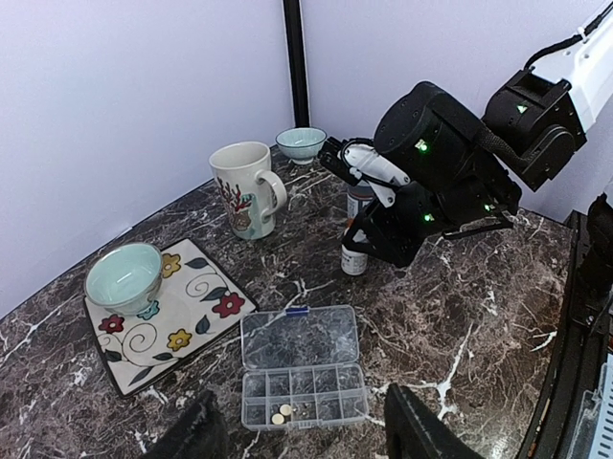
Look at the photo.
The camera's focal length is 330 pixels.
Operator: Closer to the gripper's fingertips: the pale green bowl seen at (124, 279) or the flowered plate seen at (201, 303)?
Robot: the flowered plate
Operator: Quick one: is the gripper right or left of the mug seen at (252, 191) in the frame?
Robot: right
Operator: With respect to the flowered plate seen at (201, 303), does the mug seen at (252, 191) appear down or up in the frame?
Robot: up
